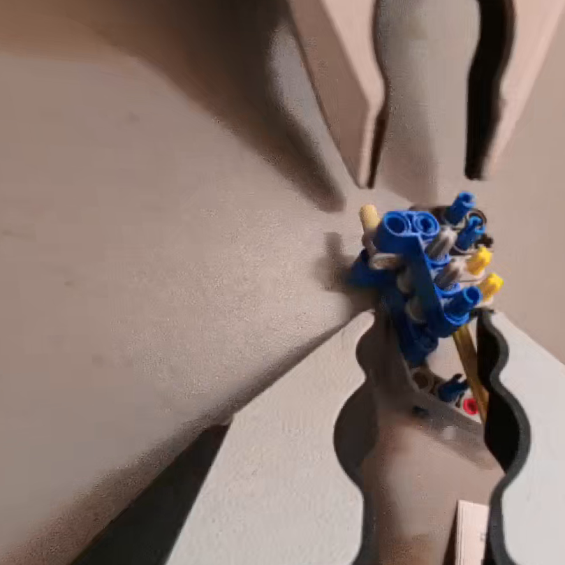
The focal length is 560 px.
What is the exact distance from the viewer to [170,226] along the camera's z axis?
0.505ft

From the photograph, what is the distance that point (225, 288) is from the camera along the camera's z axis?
0.15 meters

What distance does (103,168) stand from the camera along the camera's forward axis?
0.15 m

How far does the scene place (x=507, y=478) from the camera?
7.5cm

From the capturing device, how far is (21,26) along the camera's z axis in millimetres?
158
